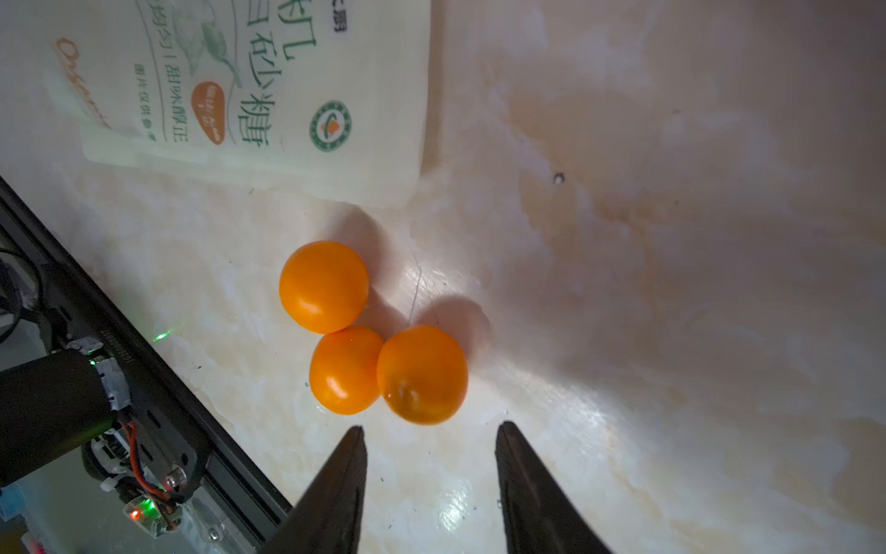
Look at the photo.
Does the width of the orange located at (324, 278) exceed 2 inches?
Nope.
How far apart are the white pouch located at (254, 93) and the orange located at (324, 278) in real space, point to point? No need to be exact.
Around 3 inches.
